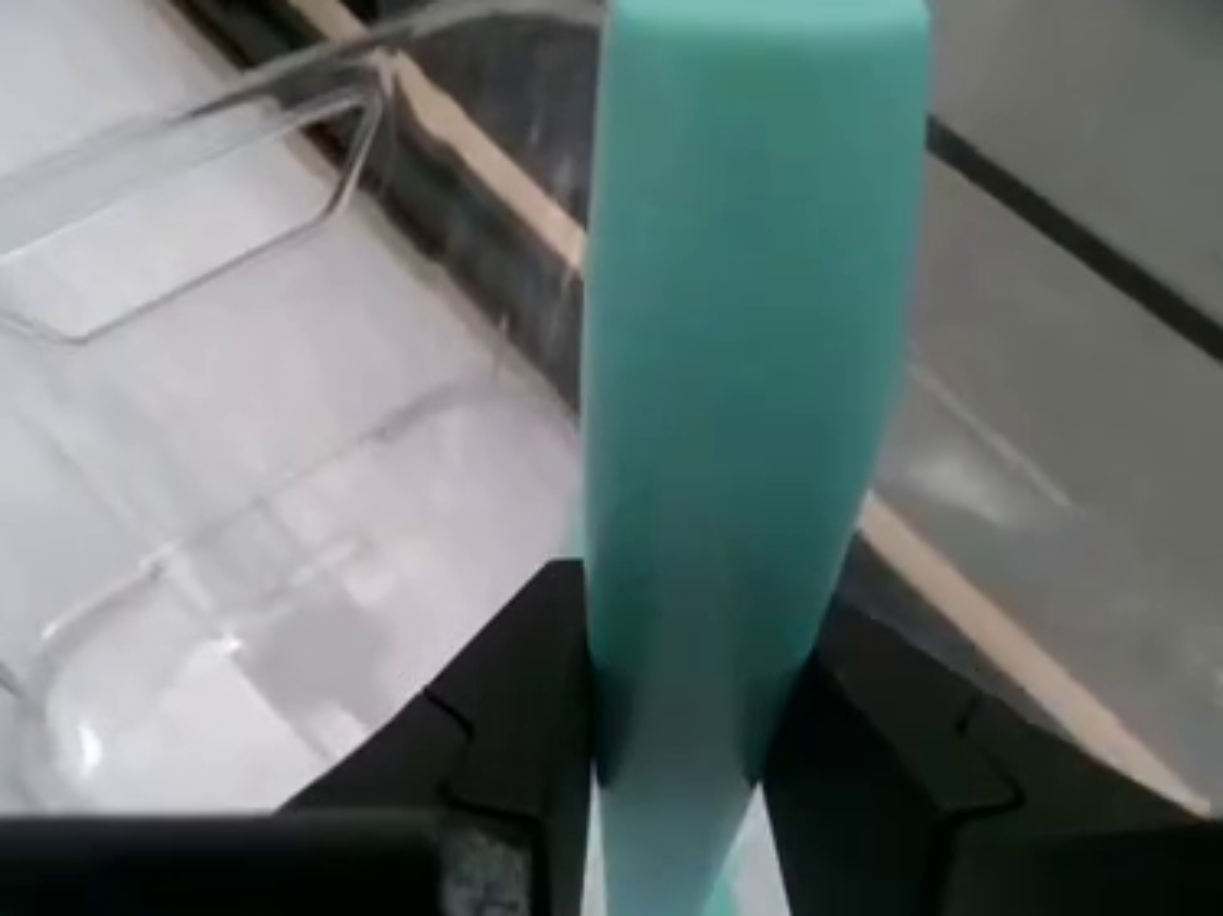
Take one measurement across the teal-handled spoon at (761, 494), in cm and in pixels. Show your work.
Actual size ≈ 1.9 cm
Edges: (584, 482), (864, 501)
Apparent size = √((864 - 584)² + (501 - 482)²) = 281 px
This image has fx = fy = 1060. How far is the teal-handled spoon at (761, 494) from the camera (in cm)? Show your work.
Depth = focal length · actual size / apparent size = 1060 · 1.9 / 281 = 7.2 cm
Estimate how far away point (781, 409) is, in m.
0.07
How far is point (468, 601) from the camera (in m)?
0.25
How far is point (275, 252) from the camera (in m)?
0.29
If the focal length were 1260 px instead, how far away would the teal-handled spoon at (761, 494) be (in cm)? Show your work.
Depth = focal length · actual size / apparent size = 1260 · 1.9 / 281 = 8.5 cm
